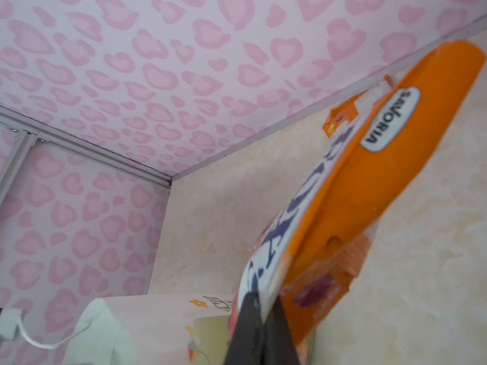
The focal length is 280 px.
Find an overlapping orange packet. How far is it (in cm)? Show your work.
Location: (311, 250)
Opposite edges: (281, 297), (453, 42)
Apparent size = sqrt((453 - 281)**2 + (297 - 42)**2) = 308 px
Physical size ~ 9.7 cm
Depth = focal length * physical size / apparent size = 280 * 9.7 / 308 = 8.8 cm
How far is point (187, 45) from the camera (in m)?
0.516
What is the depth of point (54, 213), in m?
0.744
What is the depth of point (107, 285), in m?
0.784
